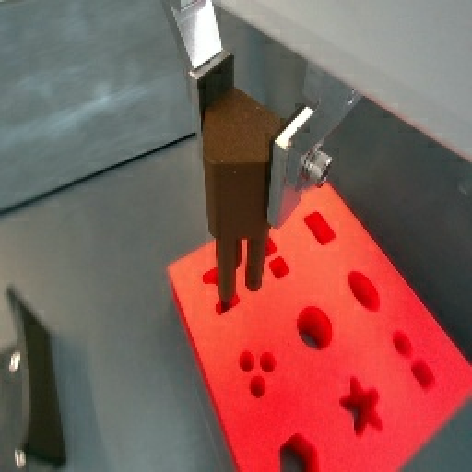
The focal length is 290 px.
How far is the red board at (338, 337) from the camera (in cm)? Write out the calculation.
True size ≈ 22.9 cm
Edge pixels: (215, 402), (416, 297)
Size in the image = √((416 - 215)² + (402 - 297)²) = 227 px
Depth = focal length · true size / size in the image = 290 · 22.9 / 227 = 29.3 cm
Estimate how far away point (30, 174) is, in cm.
41.8
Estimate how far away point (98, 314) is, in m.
0.346
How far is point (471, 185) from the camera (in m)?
0.291
